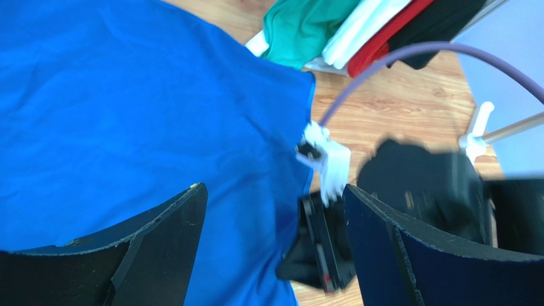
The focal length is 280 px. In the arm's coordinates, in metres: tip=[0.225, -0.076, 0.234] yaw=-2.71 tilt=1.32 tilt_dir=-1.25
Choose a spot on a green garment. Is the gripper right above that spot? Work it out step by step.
Green garment: pixel (303, 21)
Spot straight below the gripper: (198, 238)
Gap right in the picture ≈ 0.124 m
Gap up in the picture ≈ 0.368 m
Picture right, in the arm's axes = (cos(yaw), sin(yaw)) = (cos(-2.71), sin(-2.71)) = (-0.908, -0.418)
Picture up, in the arm's axes = (-sin(yaw), cos(yaw)) = (0.418, -0.908)
Move = gap right * picture right + gap up * picture up = 0.124 * (-0.908, -0.418) + 0.368 * (0.418, -0.908) = (0.041, -0.386) m
Target = tip + move = (0.225, -0.076) + (0.041, -0.386) = (0.266, -0.462) m
Length of the move = sqrt(0.041^2 + (-0.386)^2) = 0.388 m
Lined up (within 0.02 m)? 0.388 >= 0.02, so no
